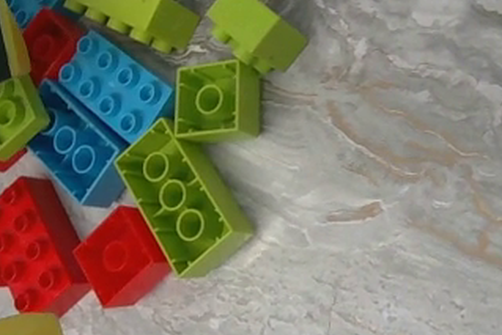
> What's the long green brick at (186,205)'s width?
3.6 cm
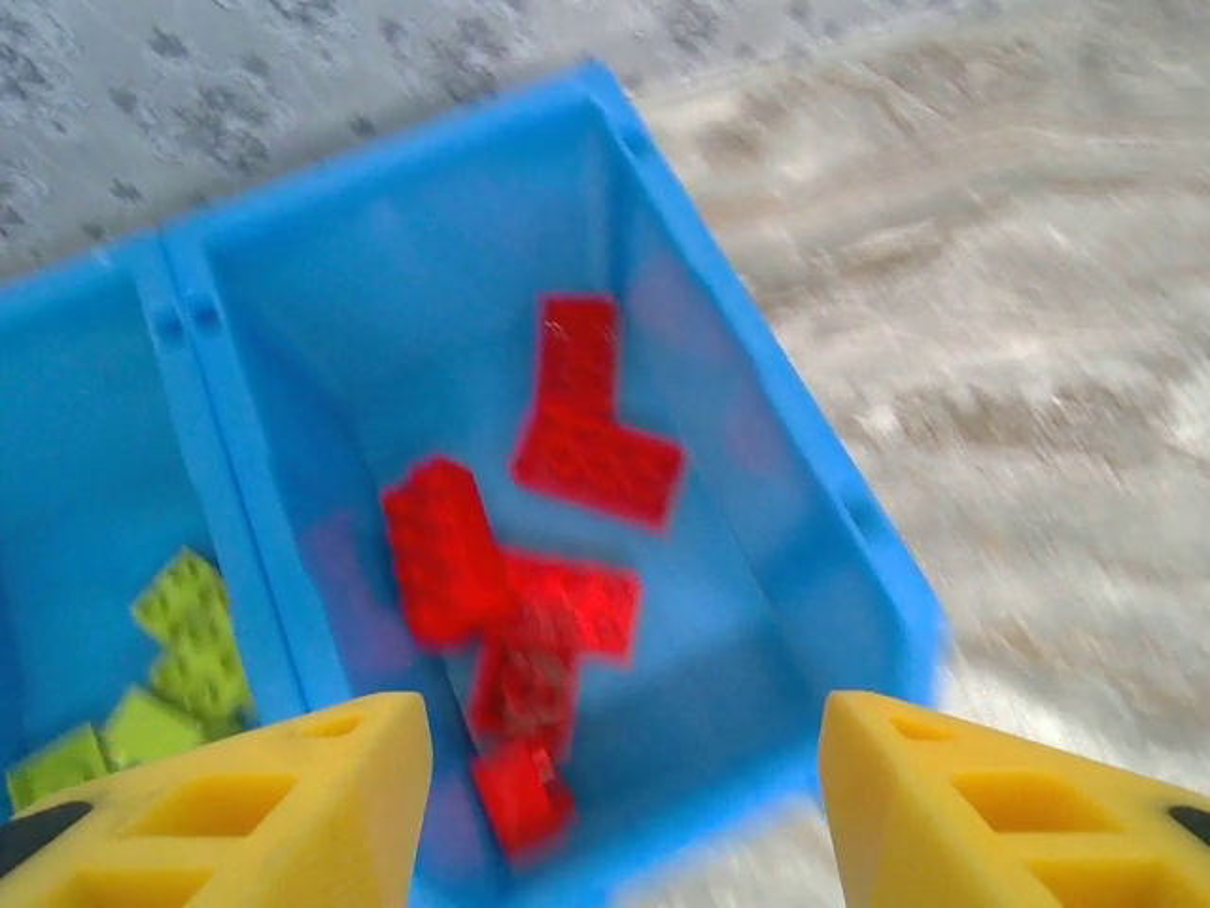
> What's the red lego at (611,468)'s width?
3.4 cm
